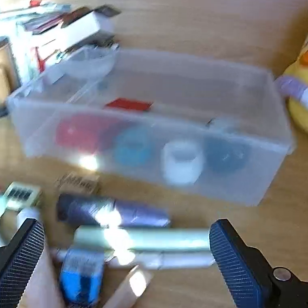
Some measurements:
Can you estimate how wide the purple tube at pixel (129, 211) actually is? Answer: 2.1 cm
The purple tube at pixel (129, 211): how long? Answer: 8.7 cm
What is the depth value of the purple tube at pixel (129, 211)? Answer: 18.5 cm
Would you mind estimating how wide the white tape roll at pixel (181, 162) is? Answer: 3.6 cm
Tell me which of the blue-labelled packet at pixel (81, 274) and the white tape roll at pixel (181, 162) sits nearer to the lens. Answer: the blue-labelled packet
